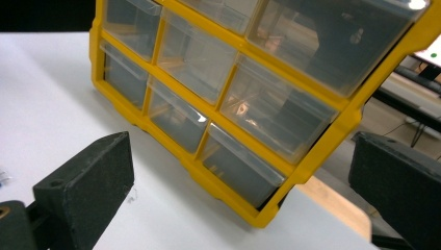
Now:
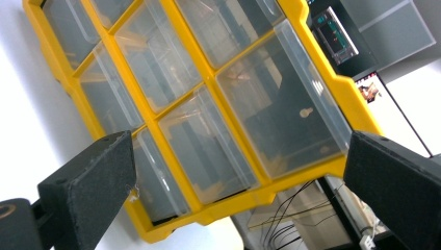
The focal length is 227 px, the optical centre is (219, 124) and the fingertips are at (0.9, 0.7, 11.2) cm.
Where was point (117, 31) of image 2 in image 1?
[157, 60]
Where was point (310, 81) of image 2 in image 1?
out of view
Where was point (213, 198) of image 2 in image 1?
[301, 153]
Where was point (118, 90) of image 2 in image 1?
[177, 103]
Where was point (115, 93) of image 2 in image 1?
[178, 107]
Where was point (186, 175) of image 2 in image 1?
[271, 148]
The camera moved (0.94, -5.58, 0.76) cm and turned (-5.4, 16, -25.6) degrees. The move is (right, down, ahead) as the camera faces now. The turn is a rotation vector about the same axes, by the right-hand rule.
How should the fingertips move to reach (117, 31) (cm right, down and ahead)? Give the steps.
Match in image 1: (157, 60)
Lens distortion: small
With the camera's turn undone = (157, 60) rotated by (5.4, -16, 25.6) degrees = (126, -11)
Parallax in y = -11 - 31 = -42 px
Pixels from centre = -11 - 124 = -135 px
Depth = (focal length · move down - pixels from centre · move ahead) / parallax = (227 · (-5.58) - (-135) · 0.76) / (-42) = (-1266.66 - (-102.6)) / (-42) = -1164.06 / (-42) = 27.7 cm
Right of the camera ≈ -12.7 cm
Down from the camera ≈ -11.4 cm
From the fingertips = (right, down, depth) - fingertips = (-12.7, -11.4, 27.7) - (0.9, 0.7, 11.2) = (-13.6, -12.1, 16.5) cm
Between the fingers? no
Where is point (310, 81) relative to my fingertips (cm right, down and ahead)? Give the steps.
Match in image 1: out of view, so can't triangulate
Depth ≈ 17.9 cm
Right of the camera = (x - centre x) · depth / focal length = (310 - 219) · 17.9 / 227 = 7.2 cm
Down from the camera = (y - centre y) · depth / focal length = (81 - 124) · 17.9 / 227 = -3.4 cm
From the fingertips = (right, down, depth) - fingertips = (7.2, -3.4, 17.9) - (0.9, 0.7, 11.2) = (6.3, -4.1, 6.7) cm
Between the fingers? no
